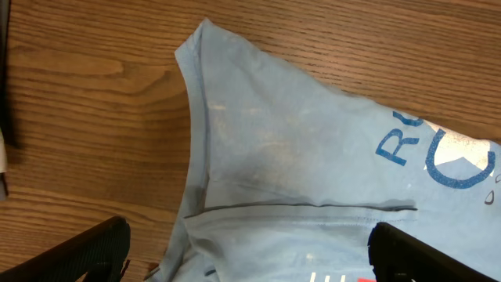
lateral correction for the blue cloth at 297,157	Right.
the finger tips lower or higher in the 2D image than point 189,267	Higher.
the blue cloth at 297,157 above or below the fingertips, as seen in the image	Above.
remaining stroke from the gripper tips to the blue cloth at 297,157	11.9 centimetres.
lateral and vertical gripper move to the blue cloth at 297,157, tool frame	4.0 centimetres right, 3.5 centimetres down.
